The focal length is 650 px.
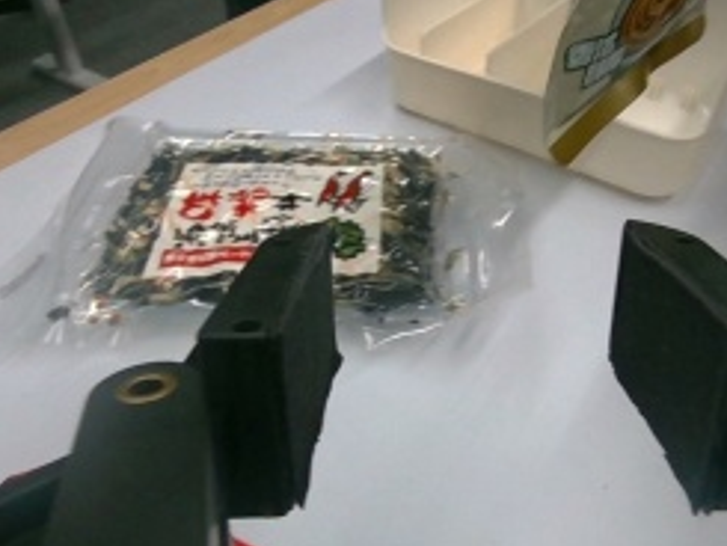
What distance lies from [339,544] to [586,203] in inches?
10.03

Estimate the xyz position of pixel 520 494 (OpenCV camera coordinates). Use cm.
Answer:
(6.5, 9.1, 25.6)

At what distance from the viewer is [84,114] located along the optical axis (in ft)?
1.697

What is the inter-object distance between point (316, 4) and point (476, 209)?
1.210 ft

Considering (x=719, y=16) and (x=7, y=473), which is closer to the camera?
(x=7, y=473)

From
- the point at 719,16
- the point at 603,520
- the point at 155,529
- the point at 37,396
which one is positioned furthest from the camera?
the point at 719,16

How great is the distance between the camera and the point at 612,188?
1.317 ft

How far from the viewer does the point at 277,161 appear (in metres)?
0.408

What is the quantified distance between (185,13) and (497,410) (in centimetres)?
224.4

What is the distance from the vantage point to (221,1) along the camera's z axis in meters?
2.288

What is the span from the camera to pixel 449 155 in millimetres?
413

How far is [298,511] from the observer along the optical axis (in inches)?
10.12

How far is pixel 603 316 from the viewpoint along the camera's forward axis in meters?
0.323

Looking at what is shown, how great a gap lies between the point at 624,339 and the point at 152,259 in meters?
0.284

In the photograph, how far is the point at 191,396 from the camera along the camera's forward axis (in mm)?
77

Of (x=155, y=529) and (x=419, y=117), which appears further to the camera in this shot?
(x=419, y=117)

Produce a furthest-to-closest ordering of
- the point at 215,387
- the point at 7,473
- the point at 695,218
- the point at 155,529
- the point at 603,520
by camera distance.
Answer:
the point at 695,218, the point at 7,473, the point at 603,520, the point at 215,387, the point at 155,529

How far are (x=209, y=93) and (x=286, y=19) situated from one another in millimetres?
165

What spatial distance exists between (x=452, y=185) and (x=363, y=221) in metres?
0.066

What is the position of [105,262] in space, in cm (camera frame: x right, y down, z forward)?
(-13.0, -0.5, 34.5)

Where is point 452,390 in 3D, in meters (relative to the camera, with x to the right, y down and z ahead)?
(0.042, 0.055, 0.295)

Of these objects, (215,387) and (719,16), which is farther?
(719,16)

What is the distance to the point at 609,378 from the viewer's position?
0.969ft
